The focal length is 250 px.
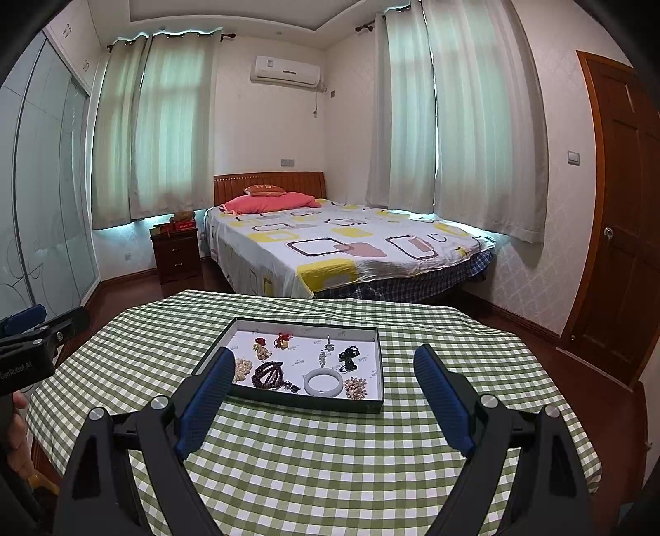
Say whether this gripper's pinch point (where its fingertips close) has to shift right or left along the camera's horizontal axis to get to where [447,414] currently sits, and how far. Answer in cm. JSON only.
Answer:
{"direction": "right", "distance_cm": 4.6}

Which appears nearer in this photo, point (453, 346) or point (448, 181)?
point (453, 346)

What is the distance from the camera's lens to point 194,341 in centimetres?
53.5

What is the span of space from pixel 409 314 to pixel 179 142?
260.5 centimetres

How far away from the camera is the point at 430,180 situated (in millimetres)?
1765

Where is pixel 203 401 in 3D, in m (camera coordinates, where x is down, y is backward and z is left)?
(0.044, -0.079, 0.045)

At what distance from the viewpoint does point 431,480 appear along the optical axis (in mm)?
237

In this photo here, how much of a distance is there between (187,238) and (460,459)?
2436 millimetres

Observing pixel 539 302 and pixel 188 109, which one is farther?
pixel 188 109

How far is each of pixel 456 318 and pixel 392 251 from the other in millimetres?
496

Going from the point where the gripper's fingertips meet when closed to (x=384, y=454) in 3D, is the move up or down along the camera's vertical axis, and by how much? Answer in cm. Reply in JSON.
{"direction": "down", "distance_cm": 20.6}

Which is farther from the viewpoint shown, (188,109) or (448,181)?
(188,109)

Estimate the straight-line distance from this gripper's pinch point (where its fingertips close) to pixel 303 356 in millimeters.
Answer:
395

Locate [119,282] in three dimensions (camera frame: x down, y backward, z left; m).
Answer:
(-0.006, -2.072, 2.189)

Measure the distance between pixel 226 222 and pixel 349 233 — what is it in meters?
0.979

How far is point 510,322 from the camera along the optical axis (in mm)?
1432

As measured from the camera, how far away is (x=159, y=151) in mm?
1873

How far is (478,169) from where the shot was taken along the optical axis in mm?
1348

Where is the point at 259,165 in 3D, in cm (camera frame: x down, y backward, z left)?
(-134.9, -262.5, 72.5)

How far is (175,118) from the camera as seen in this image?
5.980 ft

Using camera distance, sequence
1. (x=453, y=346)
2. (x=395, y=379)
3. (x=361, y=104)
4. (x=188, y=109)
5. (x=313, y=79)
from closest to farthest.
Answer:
(x=395, y=379)
(x=453, y=346)
(x=188, y=109)
(x=361, y=104)
(x=313, y=79)

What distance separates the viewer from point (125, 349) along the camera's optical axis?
47.3 cm

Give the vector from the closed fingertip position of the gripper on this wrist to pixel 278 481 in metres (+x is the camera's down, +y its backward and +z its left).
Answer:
(0.223, -0.122, 0.059)

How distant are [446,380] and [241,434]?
0.346m

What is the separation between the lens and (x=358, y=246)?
106.0cm

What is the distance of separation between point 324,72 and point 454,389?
12.222 feet

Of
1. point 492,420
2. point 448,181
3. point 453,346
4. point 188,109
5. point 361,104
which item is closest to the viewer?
point 492,420
